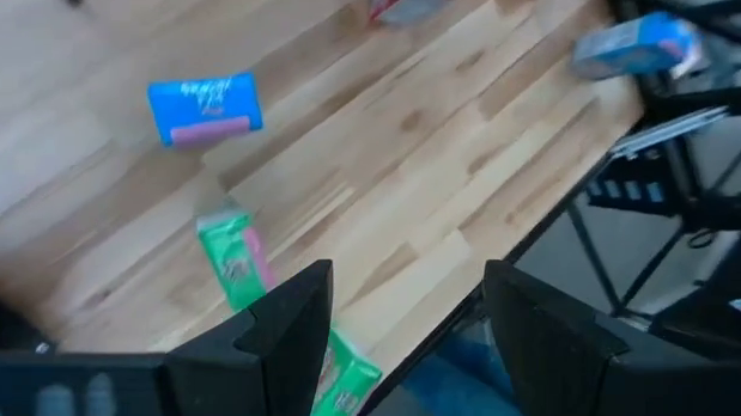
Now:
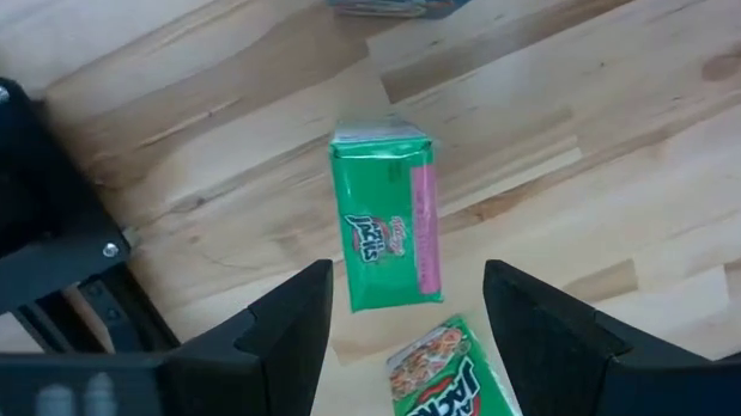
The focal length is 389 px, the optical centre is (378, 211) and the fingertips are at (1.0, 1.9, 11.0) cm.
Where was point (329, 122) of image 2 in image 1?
[190, 212]
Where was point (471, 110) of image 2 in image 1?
[279, 182]
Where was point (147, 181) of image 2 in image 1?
[56, 292]
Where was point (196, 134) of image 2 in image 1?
[90, 248]
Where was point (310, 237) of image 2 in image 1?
[199, 291]
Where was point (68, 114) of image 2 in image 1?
out of view
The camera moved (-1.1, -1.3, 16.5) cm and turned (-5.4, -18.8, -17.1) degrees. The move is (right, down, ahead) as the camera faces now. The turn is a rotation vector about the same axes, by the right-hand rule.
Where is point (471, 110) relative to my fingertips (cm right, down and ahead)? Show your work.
Match in image 1: (279, 182)
Lens distortion: small
Corrected for the turn = (279, 182) rotated by (5.4, 18.8, 17.1) degrees = (425, 137)
Parallax in x = 425 − 471 = -46 px
Pixels from centre = 425 − 378 = 47 px
Depth = (focal length × move right − pixels from centre × move ahead) ÷ parallax = (389 × (-1.1) − 47 × 16.5) ÷ (-46) = (-427.9 − 775.5) ÷ (-46) = -1203.4 ÷ (-46) = 26.2 cm
Right of the camera = (x − centre x) × depth ÷ focal length = (471 − 378) × 26.2 ÷ 389 = 6.3 cm
Down from the camera = (y − centre y) × depth ÷ focal length = (110 − 211) × 26.2 ÷ 389 = -6.8 cm
Offset = (right, down, depth) − fingertips = (6.3, -6.8, 26.2) − (1.0, 1.9, 11.0) = (5.3, -8.7, 15.2) cm
Between the fingers? no
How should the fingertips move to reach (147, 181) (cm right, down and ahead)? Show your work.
Match in image 1: (56, 292)
Lens distortion: small
Corrected for the turn = (56, 292) rotated by (5.4, 18.8, 17.1) degrees = (227, 180)
Parallax in x = 227 − 147 = 80 px
Pixels from centre = 227 − 378 = -151 px
Depth = (focal length × move right − pixels from centre × move ahead) ÷ parallax = (389 × (-1.1) − (-151) × 16.5) ÷ 80 = (-427.9 − (-2491.5)) ÷ 80 = 2063.6 ÷ 80 = 25.8 cm
Right of the camera = (x − centre x) × depth ÷ focal length = (147 − 378) × 25.8 ÷ 389 = -15.3 cm
Down from the camera = (y − centre y) × depth ÷ focal length = (181 − 211) × 25.8 ÷ 389 = -2.0 cm
Offset = (right, down, depth) − fingertips = (-15.3, -2.0, 25.8) − (1.0, 1.9, 11.0) = (-16.3, -3.9, 14.8) cm
Between the fingers? no
